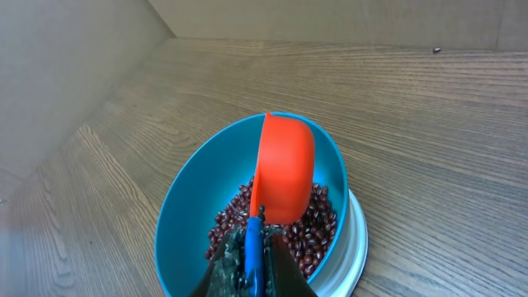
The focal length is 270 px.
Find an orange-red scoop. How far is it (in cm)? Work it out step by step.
Pixel: (286, 147)
Opposite edges: (276, 223), (292, 119)
Size in the image = √((292 − 276)² + (223 − 119)²) = 105 px
Real size ≈ 5.9 cm
Distance = focal length × real size ÷ size in the image = 270 × 5.9 ÷ 105 = 15.2 cm
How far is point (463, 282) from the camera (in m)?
0.20
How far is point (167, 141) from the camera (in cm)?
51.5
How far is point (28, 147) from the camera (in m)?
0.76
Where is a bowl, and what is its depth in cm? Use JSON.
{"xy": [219, 168], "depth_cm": 28.0}
